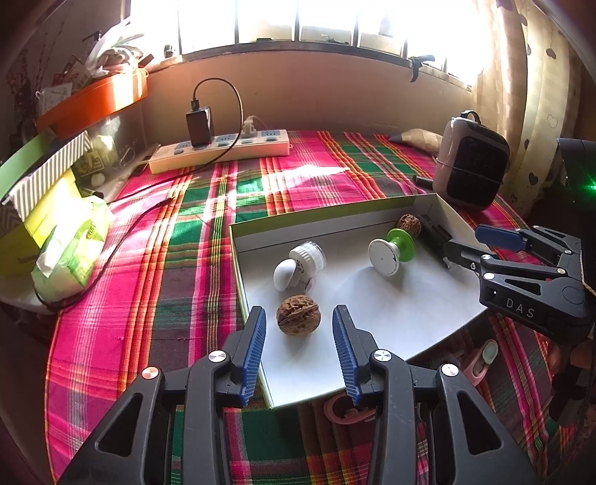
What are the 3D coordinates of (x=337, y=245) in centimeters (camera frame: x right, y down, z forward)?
(3.8, -0.8, 21.9)

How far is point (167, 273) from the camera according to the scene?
0.633ft

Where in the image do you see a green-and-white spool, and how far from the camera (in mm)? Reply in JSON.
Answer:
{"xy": [392, 251], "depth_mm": 176}

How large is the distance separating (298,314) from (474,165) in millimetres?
300

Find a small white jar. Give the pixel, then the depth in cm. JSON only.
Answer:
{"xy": [301, 261], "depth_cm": 17.8}

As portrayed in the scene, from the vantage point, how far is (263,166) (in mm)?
330

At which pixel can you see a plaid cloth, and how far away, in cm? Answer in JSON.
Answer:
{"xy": [178, 238], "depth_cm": 22.3}

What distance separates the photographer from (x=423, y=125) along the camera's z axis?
502mm

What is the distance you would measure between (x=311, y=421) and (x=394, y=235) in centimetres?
16.4

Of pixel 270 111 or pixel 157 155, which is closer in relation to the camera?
pixel 157 155

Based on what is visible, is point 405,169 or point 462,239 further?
point 405,169

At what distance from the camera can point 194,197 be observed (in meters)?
0.275

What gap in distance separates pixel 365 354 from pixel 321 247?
0.144 m

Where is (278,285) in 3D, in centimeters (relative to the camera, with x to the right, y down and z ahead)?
(-1.5, 2.4, 17.2)

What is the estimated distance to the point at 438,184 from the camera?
274 millimetres

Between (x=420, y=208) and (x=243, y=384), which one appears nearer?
(x=243, y=384)

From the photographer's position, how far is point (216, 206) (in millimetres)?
261

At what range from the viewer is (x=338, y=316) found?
0.107 metres

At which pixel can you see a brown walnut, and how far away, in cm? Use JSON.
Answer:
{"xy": [298, 315], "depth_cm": 14.5}

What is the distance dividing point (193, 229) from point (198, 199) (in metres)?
0.060

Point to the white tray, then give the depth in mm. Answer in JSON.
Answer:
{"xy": [402, 310], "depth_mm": 173}

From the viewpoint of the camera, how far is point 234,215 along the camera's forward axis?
0.249m
